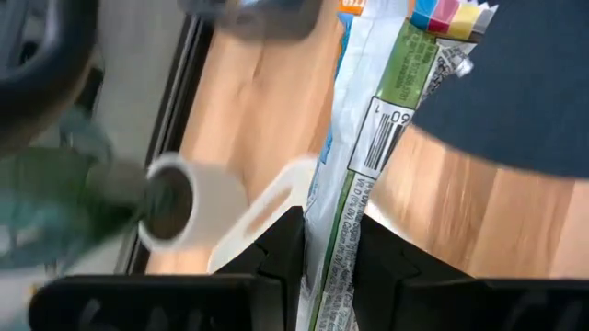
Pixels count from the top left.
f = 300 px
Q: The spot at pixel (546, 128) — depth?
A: ~21.0 cm.
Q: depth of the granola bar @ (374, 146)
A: ~7.3 cm.
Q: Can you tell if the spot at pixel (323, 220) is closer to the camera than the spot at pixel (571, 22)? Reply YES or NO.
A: YES.
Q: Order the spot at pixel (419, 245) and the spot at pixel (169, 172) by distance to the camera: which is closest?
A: The spot at pixel (419, 245).
